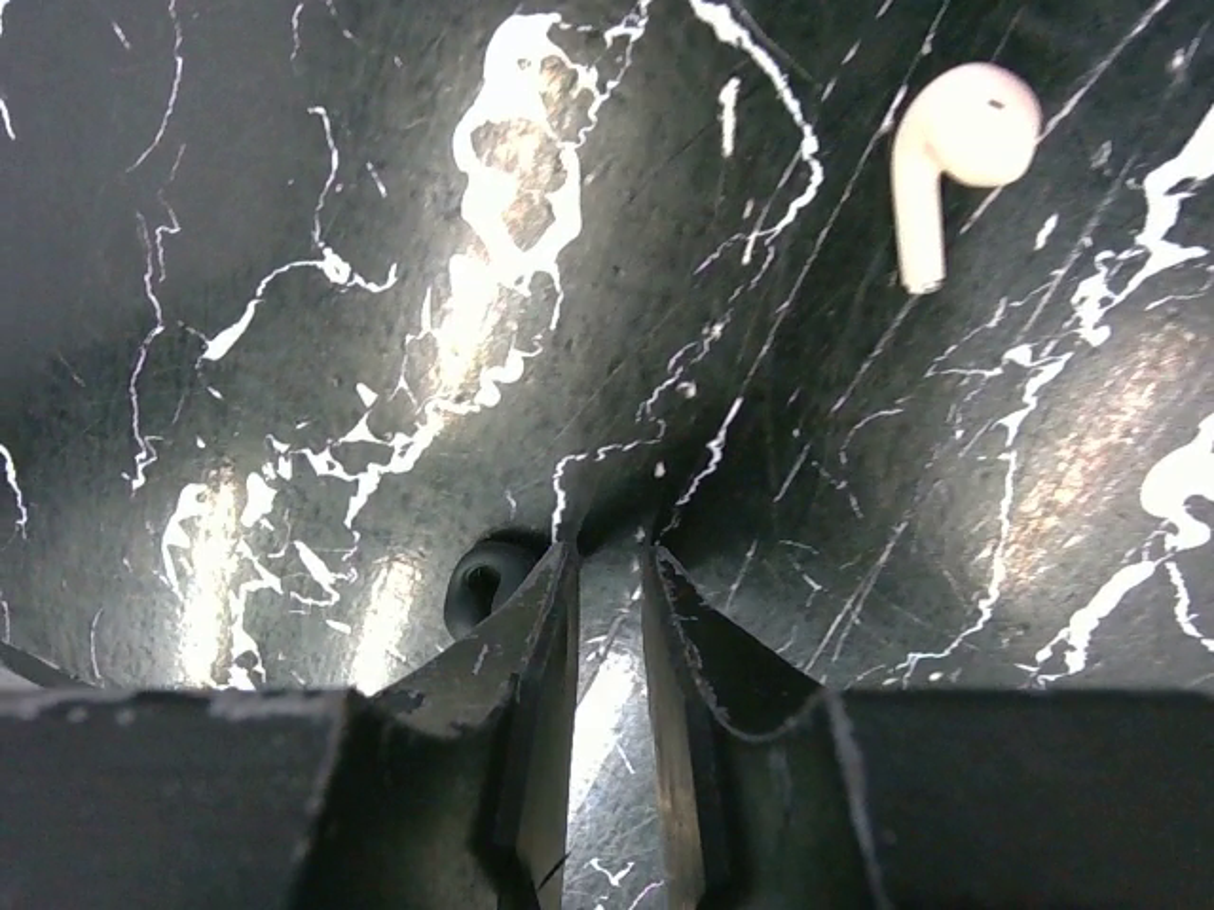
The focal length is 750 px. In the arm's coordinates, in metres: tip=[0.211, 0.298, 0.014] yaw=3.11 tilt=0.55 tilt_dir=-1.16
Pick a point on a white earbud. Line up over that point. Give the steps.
White earbud: pixel (972, 127)
Spot straight below the gripper: (611, 549)
Gap right in the picture ≈ 0.055 m
Gap up in the picture ≈ 0.078 m
Picture right, in the arm's axes = (cos(yaw), sin(yaw)) = (cos(3.11), sin(3.11)) = (-1.000, 0.032)
Picture up, in the arm's axes = (-sin(yaw), cos(yaw)) = (-0.032, -1.000)
Move = gap right · picture right + gap up · picture up = 0.055 · (-1.000, 0.032) + 0.078 · (-0.032, -1.000) = (-0.057, -0.076) m
Target = tip + move = (0.211, 0.298) + (-0.057, -0.076) = (0.154, 0.222) m
Length of the move = √((-0.057)² + (-0.076)²) = 0.095 m
Lined up already (within 0.02 m)? 0.095 ≥ 0.02, so no
